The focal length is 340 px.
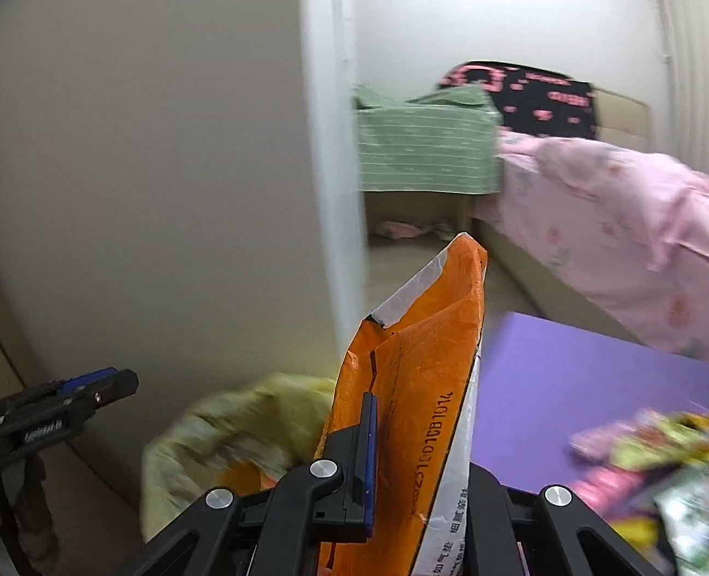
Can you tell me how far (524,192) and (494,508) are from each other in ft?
4.605

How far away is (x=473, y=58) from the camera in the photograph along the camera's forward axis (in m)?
1.631

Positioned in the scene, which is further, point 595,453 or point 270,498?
point 595,453

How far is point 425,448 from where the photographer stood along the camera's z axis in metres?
0.076

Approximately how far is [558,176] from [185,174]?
3.435 ft

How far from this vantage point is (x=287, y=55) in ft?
0.690

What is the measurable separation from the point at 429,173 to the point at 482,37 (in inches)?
42.71

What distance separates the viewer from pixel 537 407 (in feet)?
0.929

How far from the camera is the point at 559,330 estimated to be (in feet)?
1.238

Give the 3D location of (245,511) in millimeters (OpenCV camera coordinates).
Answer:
(-29, 54, 67)

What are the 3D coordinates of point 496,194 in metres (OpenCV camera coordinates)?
(0.680, -0.470, 1.499)

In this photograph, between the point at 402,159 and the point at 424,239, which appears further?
the point at 424,239

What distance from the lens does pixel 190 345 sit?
334 mm

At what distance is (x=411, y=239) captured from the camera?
6.673ft

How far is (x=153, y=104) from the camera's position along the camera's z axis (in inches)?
8.57

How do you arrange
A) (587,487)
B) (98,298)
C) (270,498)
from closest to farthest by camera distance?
(270,498)
(587,487)
(98,298)

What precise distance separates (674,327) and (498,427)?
1.913 ft

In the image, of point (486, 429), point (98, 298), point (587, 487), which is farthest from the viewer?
point (98, 298)

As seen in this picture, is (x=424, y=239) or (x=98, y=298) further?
(x=424, y=239)

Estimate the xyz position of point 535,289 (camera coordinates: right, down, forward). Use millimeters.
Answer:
(719, -7, 1207)

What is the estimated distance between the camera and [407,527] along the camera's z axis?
0.214 feet

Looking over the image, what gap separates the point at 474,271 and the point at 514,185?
1433 millimetres

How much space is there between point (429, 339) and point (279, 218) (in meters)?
0.211
